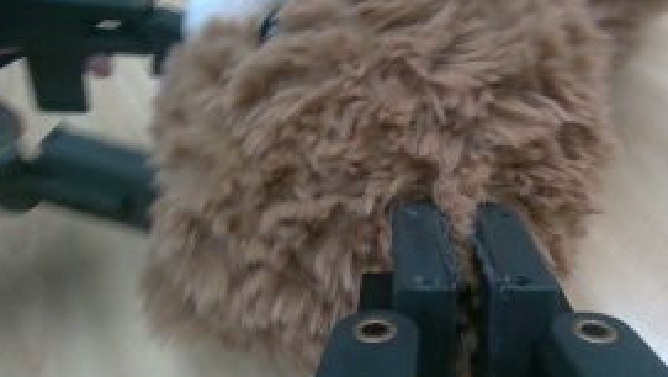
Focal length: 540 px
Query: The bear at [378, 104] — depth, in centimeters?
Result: 9.9
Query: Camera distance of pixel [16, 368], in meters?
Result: 0.225
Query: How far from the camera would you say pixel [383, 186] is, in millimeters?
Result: 99
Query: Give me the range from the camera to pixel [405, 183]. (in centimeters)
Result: 9.9
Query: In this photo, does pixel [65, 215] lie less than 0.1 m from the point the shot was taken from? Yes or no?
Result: no
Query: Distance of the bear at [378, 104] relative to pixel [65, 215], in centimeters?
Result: 23.3
